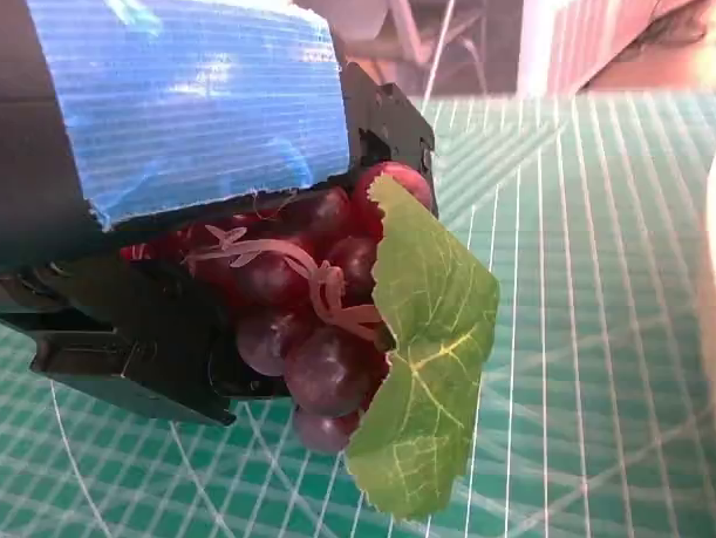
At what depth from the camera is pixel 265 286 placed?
9.8 centimetres

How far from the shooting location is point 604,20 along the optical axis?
170.3 cm

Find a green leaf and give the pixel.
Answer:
(424, 352)

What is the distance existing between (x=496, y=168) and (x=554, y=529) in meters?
0.17

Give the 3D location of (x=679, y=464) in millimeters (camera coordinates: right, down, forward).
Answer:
(81, 49, 115)

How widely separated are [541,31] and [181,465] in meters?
1.61

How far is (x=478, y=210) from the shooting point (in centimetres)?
20.7

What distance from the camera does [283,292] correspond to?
9.9 cm

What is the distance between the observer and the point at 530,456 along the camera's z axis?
123 millimetres

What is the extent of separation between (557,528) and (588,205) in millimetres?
136

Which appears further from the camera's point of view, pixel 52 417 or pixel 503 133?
pixel 503 133

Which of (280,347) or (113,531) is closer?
(280,347)

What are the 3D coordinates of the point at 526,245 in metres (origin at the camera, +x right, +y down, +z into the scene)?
(0.068, -0.009, 0.186)

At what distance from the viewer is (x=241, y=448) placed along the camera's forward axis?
13.8 cm

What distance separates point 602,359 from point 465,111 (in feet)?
0.62

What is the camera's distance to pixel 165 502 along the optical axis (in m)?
0.13

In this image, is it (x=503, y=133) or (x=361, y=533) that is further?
(x=503, y=133)

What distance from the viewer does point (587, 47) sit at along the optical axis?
5.498 feet
